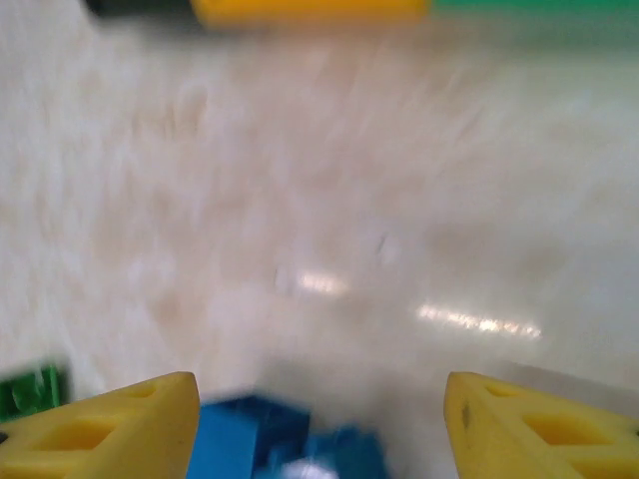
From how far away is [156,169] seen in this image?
243 millimetres

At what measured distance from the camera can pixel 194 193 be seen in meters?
0.22

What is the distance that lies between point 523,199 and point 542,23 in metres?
0.06

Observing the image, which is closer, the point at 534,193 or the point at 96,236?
the point at 534,193

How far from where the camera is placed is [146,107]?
0.864ft

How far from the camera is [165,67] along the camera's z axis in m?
0.26

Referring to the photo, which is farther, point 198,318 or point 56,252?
point 56,252

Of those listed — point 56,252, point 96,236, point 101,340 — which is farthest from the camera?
point 56,252

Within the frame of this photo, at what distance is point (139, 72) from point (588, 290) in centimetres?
29.7

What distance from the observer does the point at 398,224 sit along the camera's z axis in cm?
14.9

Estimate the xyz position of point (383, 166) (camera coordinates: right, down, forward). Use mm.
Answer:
(26, -31, 157)

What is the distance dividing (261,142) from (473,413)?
0.16 m

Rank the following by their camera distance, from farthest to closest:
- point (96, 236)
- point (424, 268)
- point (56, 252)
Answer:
point (56, 252), point (96, 236), point (424, 268)

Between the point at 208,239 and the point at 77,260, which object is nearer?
the point at 208,239

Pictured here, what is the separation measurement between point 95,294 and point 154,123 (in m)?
0.12

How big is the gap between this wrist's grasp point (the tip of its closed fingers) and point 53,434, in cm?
5.3

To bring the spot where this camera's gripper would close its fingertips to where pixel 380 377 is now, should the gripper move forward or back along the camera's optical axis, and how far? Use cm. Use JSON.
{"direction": "forward", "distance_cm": 4.8}

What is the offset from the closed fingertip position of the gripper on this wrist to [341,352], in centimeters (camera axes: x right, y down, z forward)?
(0.8, 0.7, 5.8)

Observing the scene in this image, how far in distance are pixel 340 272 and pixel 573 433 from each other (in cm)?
9.9

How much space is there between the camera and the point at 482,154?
13.7 cm

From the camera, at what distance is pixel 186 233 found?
215 millimetres

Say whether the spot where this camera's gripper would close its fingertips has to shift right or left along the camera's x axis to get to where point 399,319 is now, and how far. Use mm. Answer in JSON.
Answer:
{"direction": "right", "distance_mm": 28}

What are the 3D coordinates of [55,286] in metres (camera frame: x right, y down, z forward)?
(-0.193, 0.031, 0.284)

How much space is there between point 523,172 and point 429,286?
49 millimetres

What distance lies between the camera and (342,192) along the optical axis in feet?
0.54

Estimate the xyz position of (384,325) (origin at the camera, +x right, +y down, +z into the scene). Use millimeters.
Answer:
(24, 30, 144)

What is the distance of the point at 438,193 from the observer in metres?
0.14
